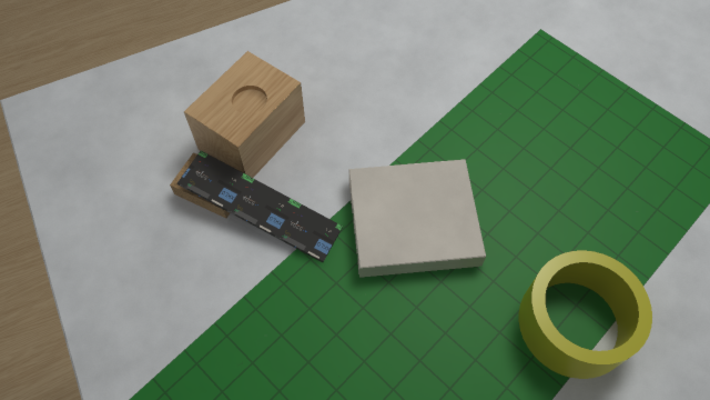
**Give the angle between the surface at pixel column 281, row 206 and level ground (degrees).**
10 deg.

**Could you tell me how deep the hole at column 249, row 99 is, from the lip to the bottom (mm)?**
6 millimeters.

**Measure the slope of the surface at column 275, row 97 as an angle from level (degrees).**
1 deg.

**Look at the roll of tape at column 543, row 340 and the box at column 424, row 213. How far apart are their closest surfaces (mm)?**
45 millimeters.

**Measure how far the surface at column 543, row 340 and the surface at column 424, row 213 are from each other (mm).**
153 millimeters.

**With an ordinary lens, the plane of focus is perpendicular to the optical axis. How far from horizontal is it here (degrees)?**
29 deg.

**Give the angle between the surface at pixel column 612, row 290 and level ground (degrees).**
90 deg.

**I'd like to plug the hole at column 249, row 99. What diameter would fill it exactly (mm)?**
34 millimeters.

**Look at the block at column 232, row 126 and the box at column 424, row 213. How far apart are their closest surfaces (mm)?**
79 millimeters.

